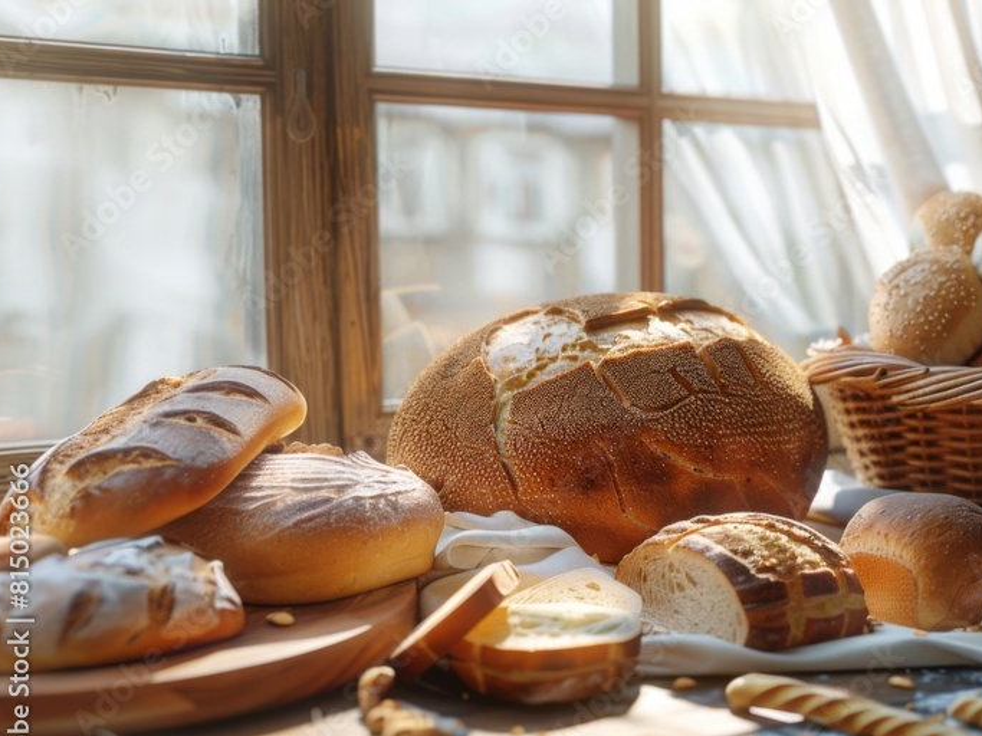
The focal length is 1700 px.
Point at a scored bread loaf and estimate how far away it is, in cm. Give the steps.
Position in the image: (616, 421)
Endpoints: (396, 417), (823, 421)
Span in the image = √((823 - 396)² + (421 - 417)²) = 427 px
Physical span ≈ 26.4 cm
Depth = focal length × physical span / span in the image = 1700 × 26.4 / 427 = 105.1 cm
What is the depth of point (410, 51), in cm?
128.6
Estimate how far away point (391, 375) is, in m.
1.30
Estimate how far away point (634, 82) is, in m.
1.38
